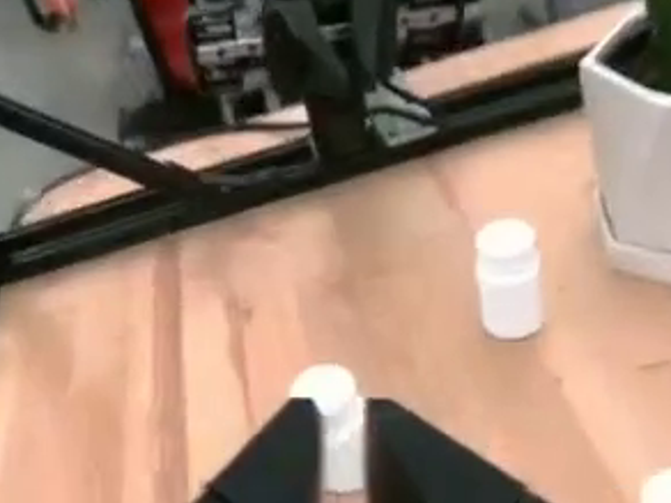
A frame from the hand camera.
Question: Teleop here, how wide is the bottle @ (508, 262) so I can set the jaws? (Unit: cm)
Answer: Just about 3.5 centimetres.

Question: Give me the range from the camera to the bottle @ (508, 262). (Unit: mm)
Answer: Estimated at 451 millimetres.

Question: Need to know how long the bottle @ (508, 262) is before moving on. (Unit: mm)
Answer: 78 millimetres.

